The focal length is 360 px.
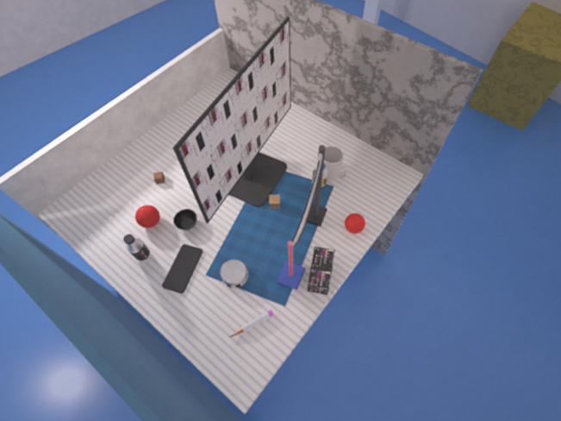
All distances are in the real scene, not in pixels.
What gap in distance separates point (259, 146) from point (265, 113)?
0.381 ft

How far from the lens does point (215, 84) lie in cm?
160.8

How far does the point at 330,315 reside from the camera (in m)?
1.773

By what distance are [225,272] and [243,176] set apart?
0.385 meters

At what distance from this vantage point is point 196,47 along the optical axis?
1446 mm

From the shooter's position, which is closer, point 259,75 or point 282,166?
point 259,75

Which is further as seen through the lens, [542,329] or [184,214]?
[542,329]

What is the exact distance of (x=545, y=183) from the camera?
6.993 ft

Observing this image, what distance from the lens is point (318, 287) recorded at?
105.1cm

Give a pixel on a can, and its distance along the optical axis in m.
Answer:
[233, 273], 1.101 m

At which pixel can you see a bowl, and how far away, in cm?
[185, 219], 124.6 cm

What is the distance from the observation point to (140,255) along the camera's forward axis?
3.709 ft

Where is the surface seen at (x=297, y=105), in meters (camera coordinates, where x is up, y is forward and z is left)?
(0.444, 1.522, -0.073)

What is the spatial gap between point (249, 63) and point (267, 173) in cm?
44.8

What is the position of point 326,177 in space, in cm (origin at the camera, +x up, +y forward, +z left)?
(11.5, 124.4, -15.9)

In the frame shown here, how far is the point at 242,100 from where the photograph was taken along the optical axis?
100.2 centimetres

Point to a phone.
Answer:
(182,268)

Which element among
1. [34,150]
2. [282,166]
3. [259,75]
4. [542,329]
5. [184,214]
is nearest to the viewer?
[259,75]

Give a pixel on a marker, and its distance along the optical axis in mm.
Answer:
(253,323), 1040 mm

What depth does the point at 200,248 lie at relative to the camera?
3.912 ft

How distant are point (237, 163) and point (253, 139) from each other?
0.104 m
